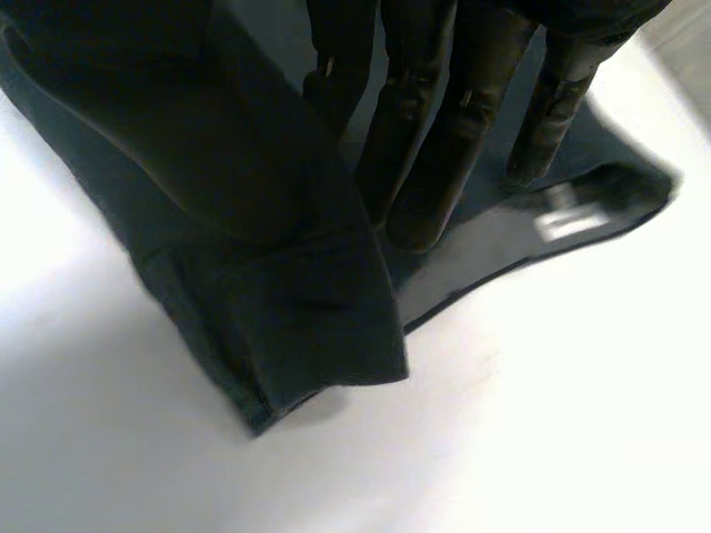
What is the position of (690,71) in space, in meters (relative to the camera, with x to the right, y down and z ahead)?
(0.439, -0.248, 0.562)

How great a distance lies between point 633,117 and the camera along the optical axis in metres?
0.469

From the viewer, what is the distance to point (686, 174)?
46.4 centimetres

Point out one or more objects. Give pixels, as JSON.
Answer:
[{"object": "small pale label", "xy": [568, 217]}]

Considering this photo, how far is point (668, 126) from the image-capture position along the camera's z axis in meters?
0.505

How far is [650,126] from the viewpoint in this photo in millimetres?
480

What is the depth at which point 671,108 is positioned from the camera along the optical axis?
21.05 inches

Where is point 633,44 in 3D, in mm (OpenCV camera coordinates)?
(372, -288, 571)

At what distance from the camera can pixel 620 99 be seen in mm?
471

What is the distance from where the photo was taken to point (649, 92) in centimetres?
52.2

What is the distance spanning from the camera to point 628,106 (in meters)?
0.474
